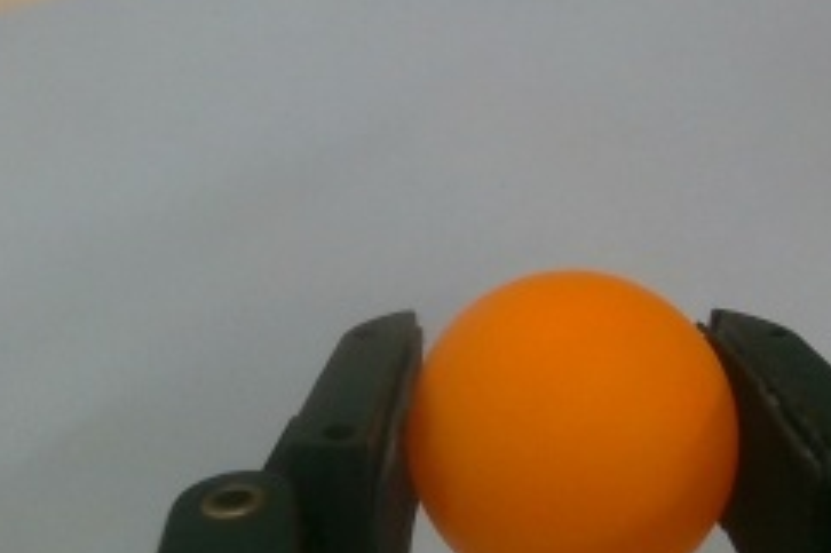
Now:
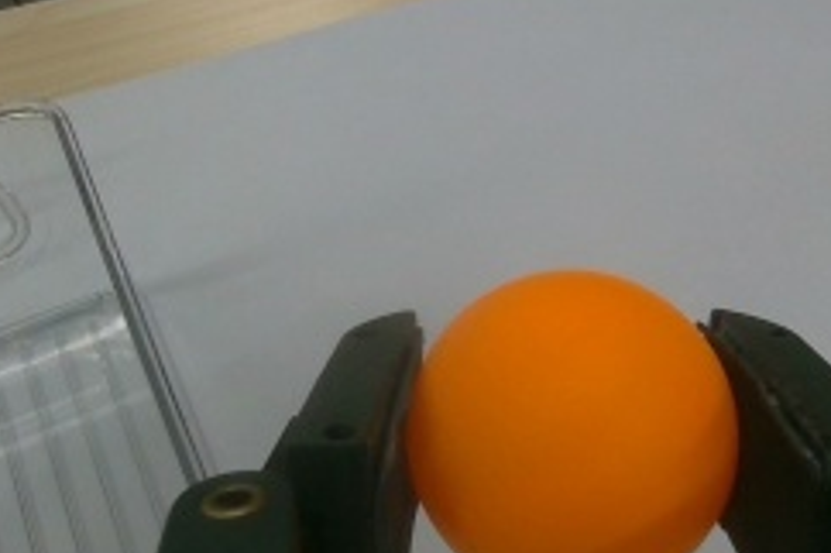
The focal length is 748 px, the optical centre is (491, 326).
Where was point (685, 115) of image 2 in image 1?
[425, 100]
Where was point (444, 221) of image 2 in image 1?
[113, 263]
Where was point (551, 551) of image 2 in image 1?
on the gripper
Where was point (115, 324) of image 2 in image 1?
out of view
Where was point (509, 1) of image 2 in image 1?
out of view
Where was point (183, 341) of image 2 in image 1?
out of view
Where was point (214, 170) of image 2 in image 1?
out of view
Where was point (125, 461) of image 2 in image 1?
out of view
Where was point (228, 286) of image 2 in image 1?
out of view
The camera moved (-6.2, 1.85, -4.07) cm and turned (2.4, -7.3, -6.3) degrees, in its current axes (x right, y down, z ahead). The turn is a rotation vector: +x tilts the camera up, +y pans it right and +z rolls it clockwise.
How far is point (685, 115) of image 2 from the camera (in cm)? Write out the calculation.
Same point in image 1: (425, 100)
Lens distortion: small
Corrected for the turn = (425, 100) rotated by (-2.4, 7.3, 6.3) degrees = (544, 133)
Shift in x = 544 - 685 = -141 px
Pixels from centre = 544 - 491 = 53 px
Depth = (focal length × move right - pixels from centre × move ahead) / shift = (748 × (-6.2) - 53 × (-4.07)) / (-141) = (-4637.6 - (-215.71)) / (-141) = -4421.89 / (-141) = 31.4 cm
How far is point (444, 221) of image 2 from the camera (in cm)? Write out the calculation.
Same point in image 1: (113, 263)
Lens distortion: small
Corrected for the turn = (113, 263) rotated by (-2.4, 7.3, 6.3) degrees = (234, 263)
Shift in x = 234 - 444 = -210 px
Pixels from centre = 234 - 491 = -257 px
Depth = (focal length × move right - pixels from centre × move ahead) / shift = (748 × (-6.2) - (-257) × (-4.07)) / (-210) = (-4637.6 - 1045.99) / (-210) = -5683.59 / (-210) = 27.1 cm
